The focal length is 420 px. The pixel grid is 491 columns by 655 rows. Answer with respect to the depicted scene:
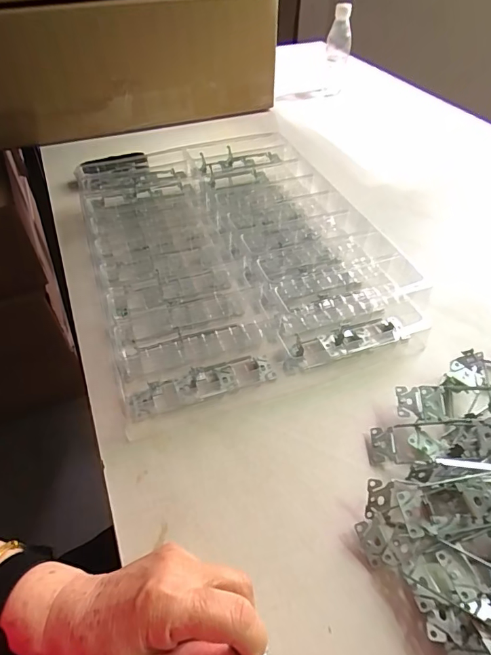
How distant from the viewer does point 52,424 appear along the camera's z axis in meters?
1.187

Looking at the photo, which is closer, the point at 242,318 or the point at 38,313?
the point at 242,318

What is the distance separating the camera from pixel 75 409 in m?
1.192

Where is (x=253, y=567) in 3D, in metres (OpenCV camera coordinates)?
(0.007, 0.185, 0.322)

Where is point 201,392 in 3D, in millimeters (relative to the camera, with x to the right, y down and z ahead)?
(-44, 64, 416)

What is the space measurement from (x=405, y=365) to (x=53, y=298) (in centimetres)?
84.8

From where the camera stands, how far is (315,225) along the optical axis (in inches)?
22.08

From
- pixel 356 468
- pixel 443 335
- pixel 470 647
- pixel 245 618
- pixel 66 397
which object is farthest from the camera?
pixel 66 397

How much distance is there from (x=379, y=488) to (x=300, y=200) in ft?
1.298

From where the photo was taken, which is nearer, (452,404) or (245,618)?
(245,618)

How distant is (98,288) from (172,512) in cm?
29.7

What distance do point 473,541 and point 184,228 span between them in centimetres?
48.0

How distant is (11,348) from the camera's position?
1.078 m

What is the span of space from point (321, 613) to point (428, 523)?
10.3 centimetres

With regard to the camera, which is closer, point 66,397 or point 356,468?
point 356,468

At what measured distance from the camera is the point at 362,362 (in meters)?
0.456

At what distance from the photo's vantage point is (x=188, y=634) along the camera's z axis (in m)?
0.238

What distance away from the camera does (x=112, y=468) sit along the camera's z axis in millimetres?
376

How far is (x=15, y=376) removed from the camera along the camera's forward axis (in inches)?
44.06

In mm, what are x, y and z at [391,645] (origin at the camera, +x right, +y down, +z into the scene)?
(101, 220, 290)

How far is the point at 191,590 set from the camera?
0.251m

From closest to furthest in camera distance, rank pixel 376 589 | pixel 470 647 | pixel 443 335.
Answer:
pixel 470 647 < pixel 376 589 < pixel 443 335

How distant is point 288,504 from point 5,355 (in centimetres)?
98.7
